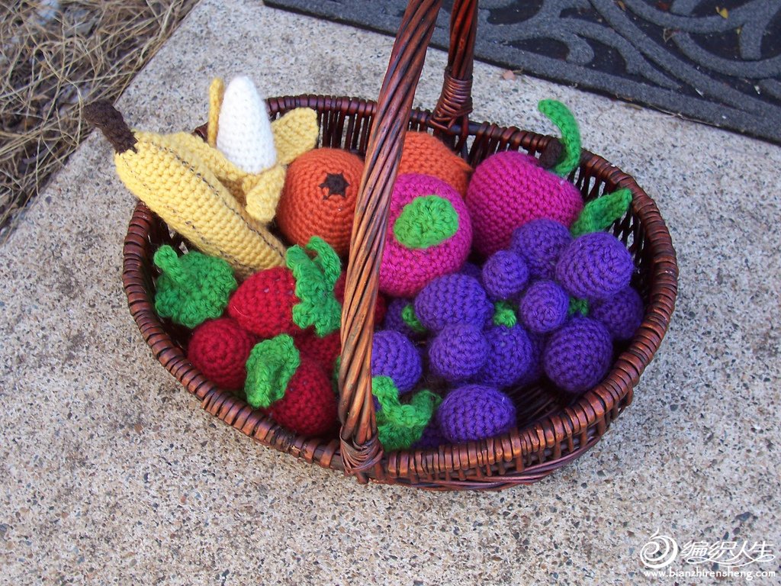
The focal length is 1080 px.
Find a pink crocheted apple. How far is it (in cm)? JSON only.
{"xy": [524, 188], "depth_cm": 73.1}
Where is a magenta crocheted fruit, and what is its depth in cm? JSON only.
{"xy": [422, 234], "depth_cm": 68.0}
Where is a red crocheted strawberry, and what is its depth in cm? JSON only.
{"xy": [291, 294], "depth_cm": 69.0}
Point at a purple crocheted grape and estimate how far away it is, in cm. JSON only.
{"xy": [578, 355], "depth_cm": 67.6}
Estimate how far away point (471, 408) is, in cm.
66.1
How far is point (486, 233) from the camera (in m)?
0.755
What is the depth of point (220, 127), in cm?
71.7
